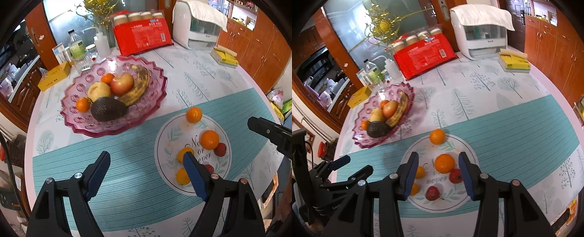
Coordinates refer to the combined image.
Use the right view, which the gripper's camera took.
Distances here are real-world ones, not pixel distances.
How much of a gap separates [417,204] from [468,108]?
298mm

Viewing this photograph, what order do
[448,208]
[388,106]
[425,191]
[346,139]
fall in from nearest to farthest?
[448,208] → [425,191] → [388,106] → [346,139]

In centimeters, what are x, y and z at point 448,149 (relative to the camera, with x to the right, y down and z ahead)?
(2.4, 6.1, 27.2)

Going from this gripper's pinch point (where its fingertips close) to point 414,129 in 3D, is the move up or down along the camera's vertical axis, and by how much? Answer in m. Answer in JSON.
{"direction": "up", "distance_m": 0.023}

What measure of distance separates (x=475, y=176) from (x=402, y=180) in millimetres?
57

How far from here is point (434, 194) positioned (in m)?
0.197

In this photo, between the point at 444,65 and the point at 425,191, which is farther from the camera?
the point at 444,65

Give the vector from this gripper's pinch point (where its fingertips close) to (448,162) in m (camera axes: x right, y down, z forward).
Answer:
(0.020, 0.039, 0.092)

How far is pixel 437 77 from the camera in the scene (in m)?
0.459

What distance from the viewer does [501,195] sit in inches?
2.45

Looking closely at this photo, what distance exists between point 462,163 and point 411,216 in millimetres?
225

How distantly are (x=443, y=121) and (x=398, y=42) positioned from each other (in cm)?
43.0

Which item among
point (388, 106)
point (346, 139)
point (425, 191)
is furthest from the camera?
point (346, 139)

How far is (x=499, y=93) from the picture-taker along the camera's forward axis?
0.323 metres

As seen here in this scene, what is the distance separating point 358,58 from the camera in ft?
1.635

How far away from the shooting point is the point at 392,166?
0.936 ft

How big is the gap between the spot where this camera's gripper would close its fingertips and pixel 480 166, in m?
0.148

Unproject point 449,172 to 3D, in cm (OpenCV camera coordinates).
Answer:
(2.6, 11.0, 24.0)

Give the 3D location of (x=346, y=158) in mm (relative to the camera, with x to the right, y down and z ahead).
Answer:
(-200, 72, 174)

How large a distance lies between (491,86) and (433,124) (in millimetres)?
246

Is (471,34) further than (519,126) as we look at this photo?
Yes

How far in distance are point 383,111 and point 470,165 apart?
1.154 feet

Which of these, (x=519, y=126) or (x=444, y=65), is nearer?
(x=519, y=126)

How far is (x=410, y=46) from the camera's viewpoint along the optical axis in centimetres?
40.5

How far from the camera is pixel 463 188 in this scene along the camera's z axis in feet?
0.696

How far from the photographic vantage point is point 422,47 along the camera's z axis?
423mm

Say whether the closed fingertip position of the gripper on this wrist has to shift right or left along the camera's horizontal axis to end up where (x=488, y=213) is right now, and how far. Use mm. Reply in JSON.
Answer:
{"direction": "right", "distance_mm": 26}
